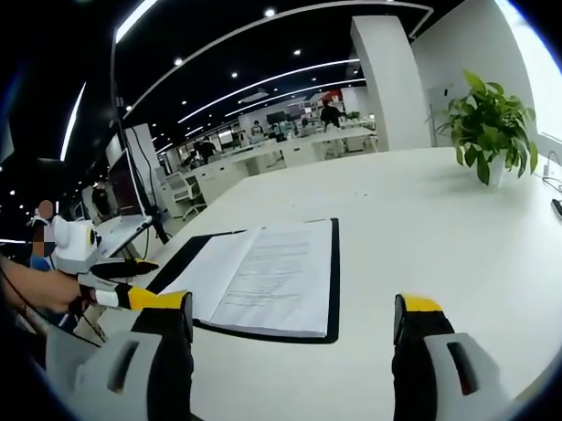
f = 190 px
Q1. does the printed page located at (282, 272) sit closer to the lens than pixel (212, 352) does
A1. No

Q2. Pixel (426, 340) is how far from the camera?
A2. 6.9 cm

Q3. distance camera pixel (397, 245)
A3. 31.2 cm

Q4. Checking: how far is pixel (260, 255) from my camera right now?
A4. 40.4 cm

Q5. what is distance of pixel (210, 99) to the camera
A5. 450.3 cm

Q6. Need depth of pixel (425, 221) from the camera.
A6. 33.7 cm

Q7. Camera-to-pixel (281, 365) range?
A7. 18.2 cm

